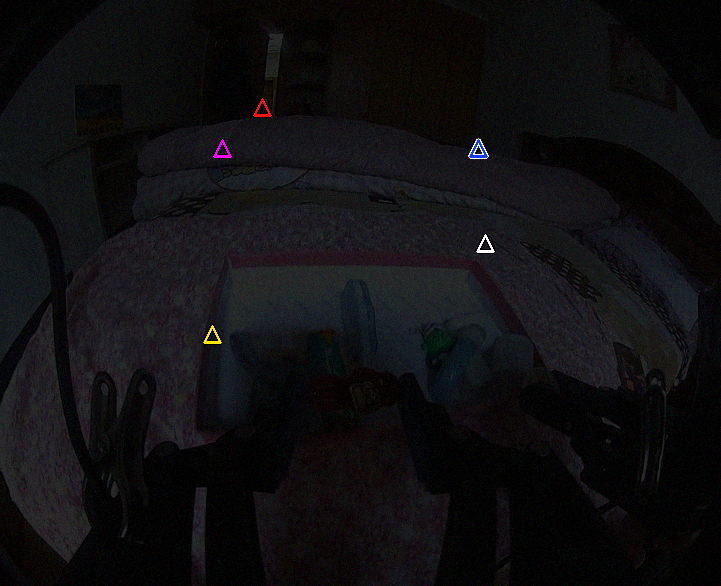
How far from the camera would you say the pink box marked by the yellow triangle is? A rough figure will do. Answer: 19 centimeters
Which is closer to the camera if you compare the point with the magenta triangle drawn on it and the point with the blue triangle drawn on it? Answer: the point with the magenta triangle drawn on it
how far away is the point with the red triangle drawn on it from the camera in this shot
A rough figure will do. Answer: 227 centimeters
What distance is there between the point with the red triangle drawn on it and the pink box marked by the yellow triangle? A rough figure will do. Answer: 310 centimeters
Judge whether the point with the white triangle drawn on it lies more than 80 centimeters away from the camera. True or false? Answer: false
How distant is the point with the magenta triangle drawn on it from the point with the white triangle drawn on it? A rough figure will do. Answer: 67 centimeters
